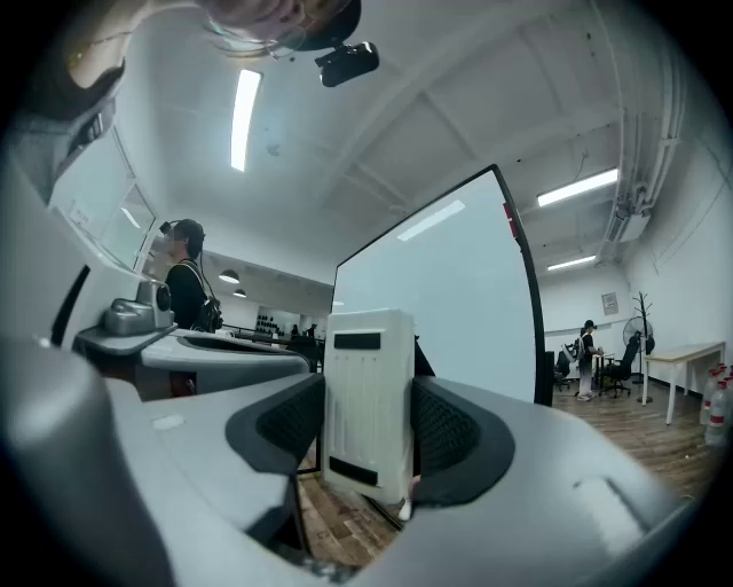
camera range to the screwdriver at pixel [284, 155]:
not in the image
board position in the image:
[458, 287]
